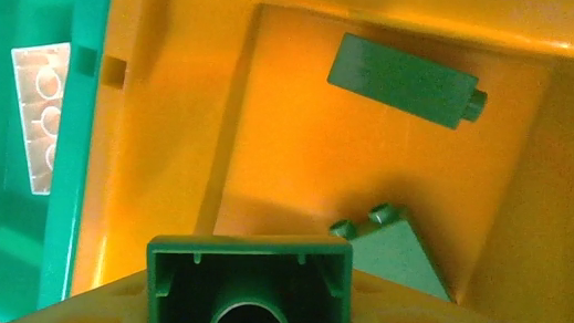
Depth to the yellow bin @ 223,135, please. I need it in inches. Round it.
6

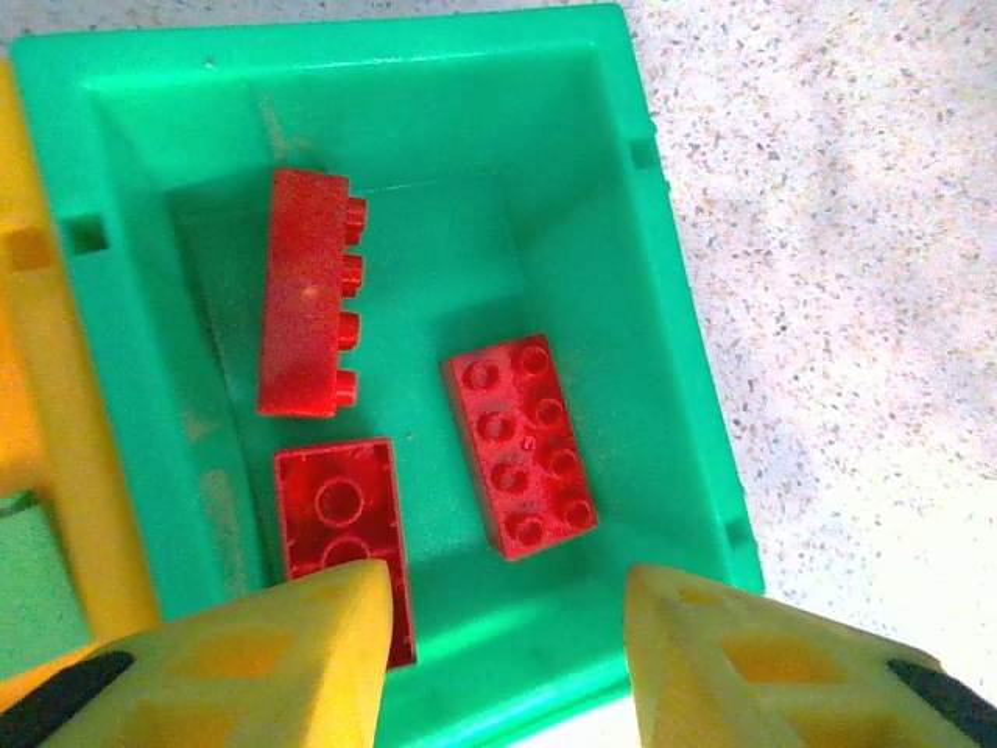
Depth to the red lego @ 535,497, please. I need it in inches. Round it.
7

